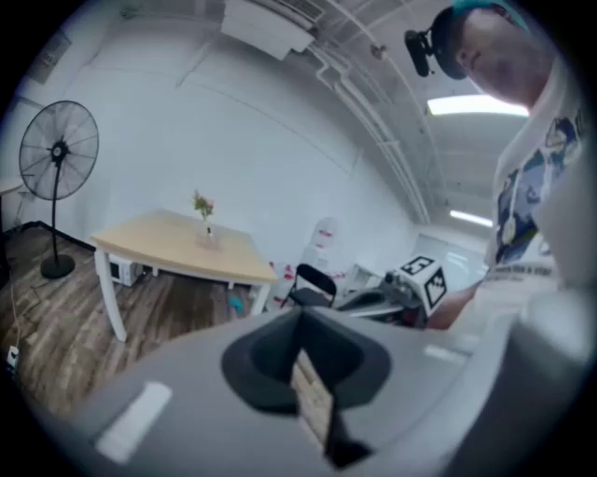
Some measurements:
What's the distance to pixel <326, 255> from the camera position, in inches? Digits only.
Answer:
76.8
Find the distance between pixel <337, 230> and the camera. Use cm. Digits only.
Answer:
199.5
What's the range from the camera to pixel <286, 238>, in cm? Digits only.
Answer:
190.3
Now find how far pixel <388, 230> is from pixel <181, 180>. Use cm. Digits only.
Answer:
403.5
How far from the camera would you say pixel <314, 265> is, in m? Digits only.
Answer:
1.893
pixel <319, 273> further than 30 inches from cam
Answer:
Yes
